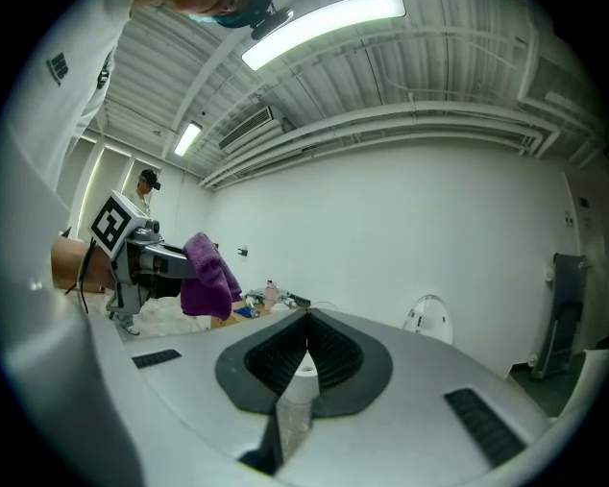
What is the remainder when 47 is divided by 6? The remainder is 5.
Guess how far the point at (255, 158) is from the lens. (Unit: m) about 2.11 m
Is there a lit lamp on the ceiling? Yes, there is a lit lamp on the ceiling.
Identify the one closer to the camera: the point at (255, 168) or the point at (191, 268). the point at (191, 268)
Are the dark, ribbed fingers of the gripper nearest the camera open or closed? The fingers appear to be closed, with their tips meeting.
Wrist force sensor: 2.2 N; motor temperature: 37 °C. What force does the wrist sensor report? 2.2 N
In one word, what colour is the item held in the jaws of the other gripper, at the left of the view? Purple
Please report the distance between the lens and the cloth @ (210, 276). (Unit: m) about 0.17 m
